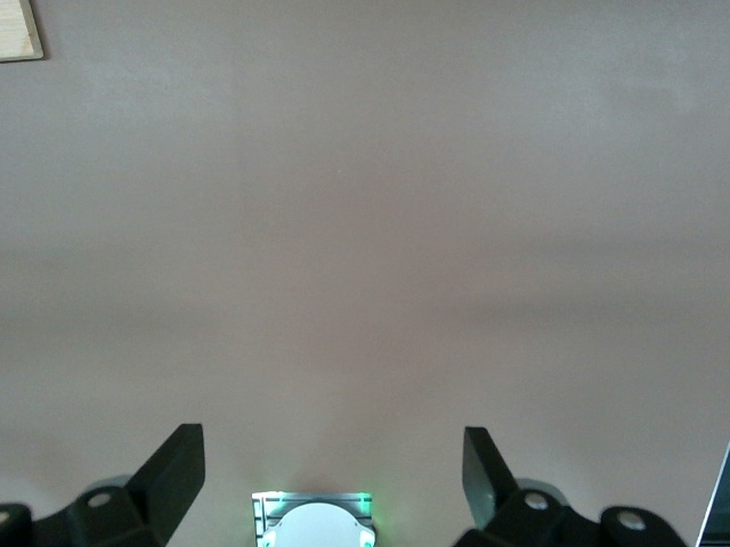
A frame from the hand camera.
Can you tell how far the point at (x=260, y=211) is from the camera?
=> 58.4 centimeters from the camera.
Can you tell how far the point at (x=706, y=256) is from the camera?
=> 61.3 centimeters from the camera.
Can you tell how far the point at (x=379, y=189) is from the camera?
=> 57.8 centimeters from the camera.
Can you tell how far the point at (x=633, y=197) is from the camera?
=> 58.6 centimeters from the camera.
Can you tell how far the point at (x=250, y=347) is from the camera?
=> 64.4 centimeters from the camera.
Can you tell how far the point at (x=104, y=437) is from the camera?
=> 68.7 centimeters from the camera.
